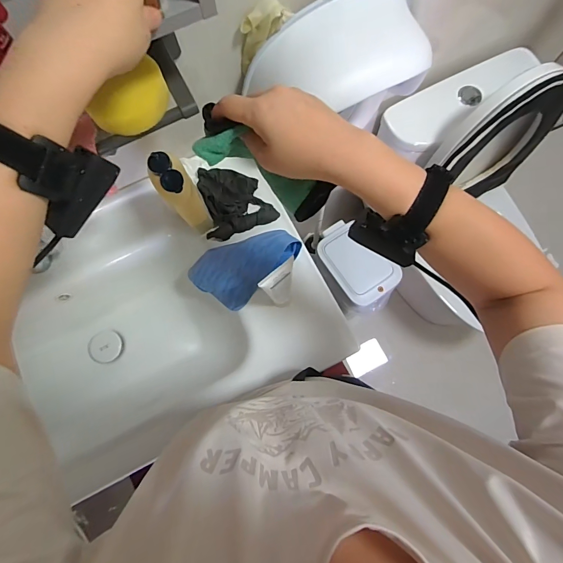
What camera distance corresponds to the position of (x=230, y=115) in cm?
32.8

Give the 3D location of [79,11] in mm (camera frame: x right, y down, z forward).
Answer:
(-133, -178, 235)

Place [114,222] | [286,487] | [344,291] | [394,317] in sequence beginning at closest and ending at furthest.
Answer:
[286,487], [114,222], [344,291], [394,317]

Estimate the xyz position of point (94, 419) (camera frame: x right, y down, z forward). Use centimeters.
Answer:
(-40.2, 29.8, 76.8)

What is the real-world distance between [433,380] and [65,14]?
1534 mm

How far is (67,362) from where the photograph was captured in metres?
0.747

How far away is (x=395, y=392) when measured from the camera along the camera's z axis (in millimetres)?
1530

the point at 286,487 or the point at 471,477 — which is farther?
the point at 286,487

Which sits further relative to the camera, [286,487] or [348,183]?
[348,183]

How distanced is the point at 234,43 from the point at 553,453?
61.3cm

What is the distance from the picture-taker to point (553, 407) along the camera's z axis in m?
0.231

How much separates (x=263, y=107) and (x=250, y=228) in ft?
1.233

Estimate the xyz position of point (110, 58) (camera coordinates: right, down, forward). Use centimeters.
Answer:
(-12.0, -15.6, 25.1)

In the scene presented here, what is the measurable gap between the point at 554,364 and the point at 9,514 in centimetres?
32.9

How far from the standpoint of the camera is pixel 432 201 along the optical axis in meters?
0.294

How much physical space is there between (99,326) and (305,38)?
66.4 cm

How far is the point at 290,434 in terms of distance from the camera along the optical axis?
0.297 m

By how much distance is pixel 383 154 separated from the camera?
11.76 inches

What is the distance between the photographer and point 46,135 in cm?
22.4

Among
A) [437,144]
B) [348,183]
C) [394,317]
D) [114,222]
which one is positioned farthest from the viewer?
[394,317]

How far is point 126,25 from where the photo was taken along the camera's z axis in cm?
25.8

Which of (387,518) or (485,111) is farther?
(485,111)

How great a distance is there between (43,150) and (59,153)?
0.035 ft
